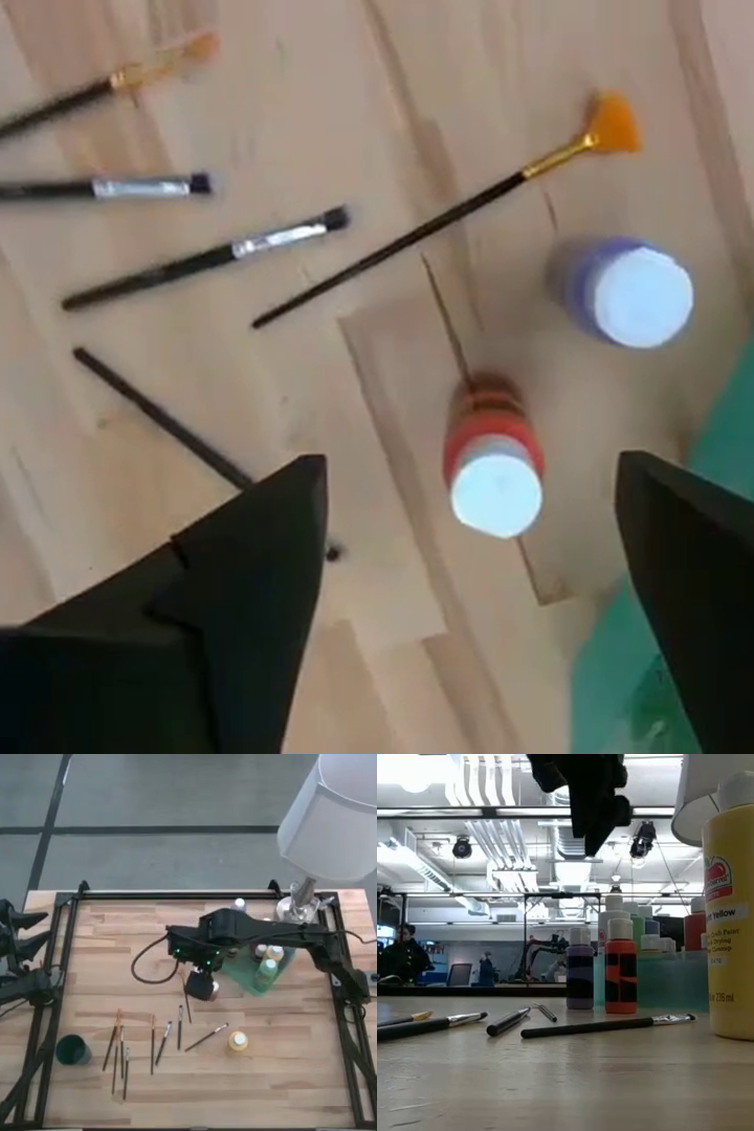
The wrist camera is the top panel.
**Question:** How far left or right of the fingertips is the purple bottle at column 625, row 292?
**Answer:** 4.3 centimetres right

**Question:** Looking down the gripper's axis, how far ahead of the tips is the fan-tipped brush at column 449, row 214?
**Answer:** Approximately 18.7 centimetres

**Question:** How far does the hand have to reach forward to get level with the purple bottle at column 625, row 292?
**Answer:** Approximately 8.4 centimetres

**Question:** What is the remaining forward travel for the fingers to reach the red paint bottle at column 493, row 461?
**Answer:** Approximately 8.0 centimetres

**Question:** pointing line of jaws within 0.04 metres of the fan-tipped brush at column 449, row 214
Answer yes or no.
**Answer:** Yes

